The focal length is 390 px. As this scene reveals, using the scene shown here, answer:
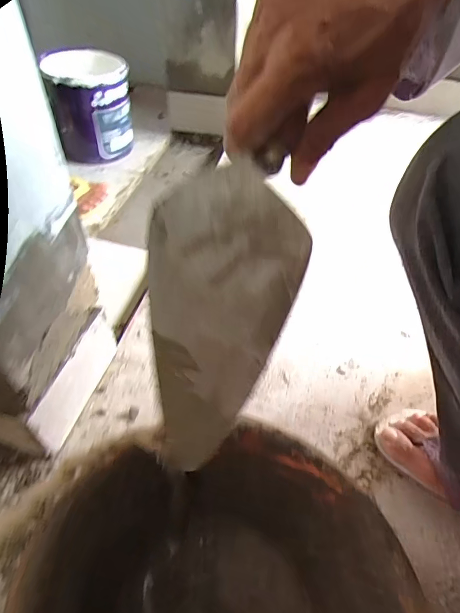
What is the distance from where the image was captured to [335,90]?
0.706 feet

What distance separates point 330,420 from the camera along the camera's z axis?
51.3 centimetres

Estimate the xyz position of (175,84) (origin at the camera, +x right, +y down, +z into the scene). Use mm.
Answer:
(-132, -534, 928)

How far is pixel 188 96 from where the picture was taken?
0.891 meters

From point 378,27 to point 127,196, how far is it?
721mm

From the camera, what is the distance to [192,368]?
22.3 cm

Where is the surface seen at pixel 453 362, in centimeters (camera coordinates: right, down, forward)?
(15.5, 3.9, 26.8)

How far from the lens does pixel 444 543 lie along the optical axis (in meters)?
0.419

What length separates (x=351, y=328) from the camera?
0.603 metres

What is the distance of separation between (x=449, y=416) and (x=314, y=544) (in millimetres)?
166

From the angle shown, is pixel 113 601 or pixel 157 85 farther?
pixel 157 85

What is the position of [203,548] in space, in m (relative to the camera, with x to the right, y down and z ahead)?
(-0.025, 0.225, 0.358)

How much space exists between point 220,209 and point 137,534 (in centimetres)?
31.3

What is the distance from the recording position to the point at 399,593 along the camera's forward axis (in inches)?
10.36

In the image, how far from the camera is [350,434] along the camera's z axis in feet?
1.637

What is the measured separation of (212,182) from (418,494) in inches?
17.48

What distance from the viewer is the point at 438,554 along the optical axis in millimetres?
410

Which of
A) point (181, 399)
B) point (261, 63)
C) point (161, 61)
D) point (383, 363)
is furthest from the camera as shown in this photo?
point (161, 61)

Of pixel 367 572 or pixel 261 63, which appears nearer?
pixel 261 63

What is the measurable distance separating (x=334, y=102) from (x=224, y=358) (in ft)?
0.527

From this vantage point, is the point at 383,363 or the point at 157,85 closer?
the point at 383,363

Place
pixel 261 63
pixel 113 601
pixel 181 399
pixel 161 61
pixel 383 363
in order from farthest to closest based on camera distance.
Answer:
1. pixel 161 61
2. pixel 383 363
3. pixel 113 601
4. pixel 181 399
5. pixel 261 63

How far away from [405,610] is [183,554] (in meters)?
0.189
